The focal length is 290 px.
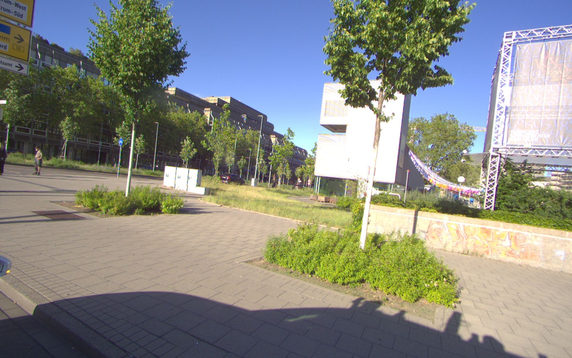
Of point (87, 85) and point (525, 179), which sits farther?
point (87, 85)

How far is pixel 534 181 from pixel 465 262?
10.6 meters

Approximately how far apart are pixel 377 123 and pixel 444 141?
6811cm

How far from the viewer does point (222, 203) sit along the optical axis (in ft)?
39.8

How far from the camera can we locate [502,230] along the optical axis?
7.34 meters

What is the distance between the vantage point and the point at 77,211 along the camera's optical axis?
25.1ft

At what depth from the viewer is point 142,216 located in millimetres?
7807

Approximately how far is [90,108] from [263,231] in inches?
2250

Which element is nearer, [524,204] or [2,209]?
[2,209]

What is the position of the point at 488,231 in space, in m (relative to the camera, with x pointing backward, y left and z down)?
(-7.49, -5.12, 1.07)

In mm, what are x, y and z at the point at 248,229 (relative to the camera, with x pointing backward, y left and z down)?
(-7643, 999, 1064)

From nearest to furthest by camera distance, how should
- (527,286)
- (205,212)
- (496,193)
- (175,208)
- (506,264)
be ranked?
(527,286) < (506,264) < (175,208) < (205,212) < (496,193)

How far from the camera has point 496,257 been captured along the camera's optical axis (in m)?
7.37

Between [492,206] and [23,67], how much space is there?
18.3 metres

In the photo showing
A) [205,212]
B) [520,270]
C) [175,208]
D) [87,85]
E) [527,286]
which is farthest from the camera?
[87,85]

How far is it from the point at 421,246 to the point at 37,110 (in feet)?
196

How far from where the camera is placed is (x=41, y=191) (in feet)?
35.9

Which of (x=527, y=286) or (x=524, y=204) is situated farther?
(x=524, y=204)

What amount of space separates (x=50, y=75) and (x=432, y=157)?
73.1 m

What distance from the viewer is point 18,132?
52.1m

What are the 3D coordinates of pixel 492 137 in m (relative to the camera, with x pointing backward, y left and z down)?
(-13.32, -9.30, -2.14)

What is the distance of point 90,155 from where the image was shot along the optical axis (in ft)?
230

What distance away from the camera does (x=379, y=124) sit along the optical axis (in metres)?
5.26
